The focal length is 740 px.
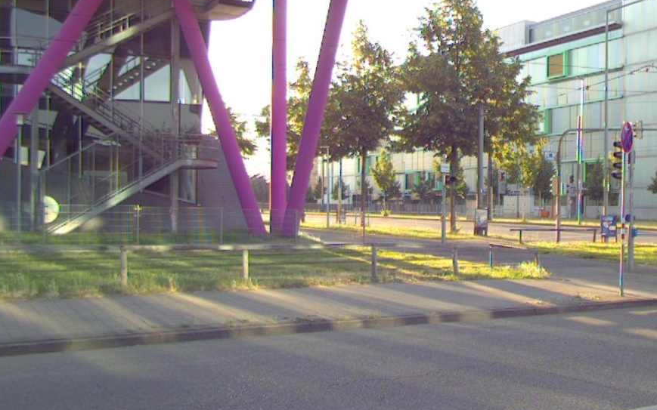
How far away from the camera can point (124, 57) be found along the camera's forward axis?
38.2m

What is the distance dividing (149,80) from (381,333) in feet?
119

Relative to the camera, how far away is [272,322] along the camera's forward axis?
1004 cm

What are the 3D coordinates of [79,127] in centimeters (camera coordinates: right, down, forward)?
(-1132, -343, 3585)

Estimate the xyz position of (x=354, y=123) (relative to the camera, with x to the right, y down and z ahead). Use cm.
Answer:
(173, -493, 4679)

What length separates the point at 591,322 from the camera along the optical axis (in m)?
10.1

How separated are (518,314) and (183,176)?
27.9m

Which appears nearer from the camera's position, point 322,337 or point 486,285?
point 322,337

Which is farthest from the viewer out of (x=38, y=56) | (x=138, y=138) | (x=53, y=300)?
(x=138, y=138)

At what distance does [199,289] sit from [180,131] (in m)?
20.6

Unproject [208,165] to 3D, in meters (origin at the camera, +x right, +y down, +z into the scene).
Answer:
(-6.10, -1.94, 39.35)

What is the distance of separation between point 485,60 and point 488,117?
283 cm

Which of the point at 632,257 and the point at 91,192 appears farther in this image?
the point at 91,192

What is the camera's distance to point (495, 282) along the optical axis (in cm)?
1435

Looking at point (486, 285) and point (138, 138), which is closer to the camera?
point (486, 285)

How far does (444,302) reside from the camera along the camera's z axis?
38.0 ft

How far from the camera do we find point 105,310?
10467 millimetres

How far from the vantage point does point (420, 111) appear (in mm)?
39432

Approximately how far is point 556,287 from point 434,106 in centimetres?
2468

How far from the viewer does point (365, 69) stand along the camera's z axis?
162 feet

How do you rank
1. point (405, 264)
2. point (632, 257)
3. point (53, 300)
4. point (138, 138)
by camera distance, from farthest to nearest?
point (138, 138), point (632, 257), point (405, 264), point (53, 300)

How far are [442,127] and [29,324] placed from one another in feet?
98.8

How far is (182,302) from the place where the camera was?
11175 millimetres
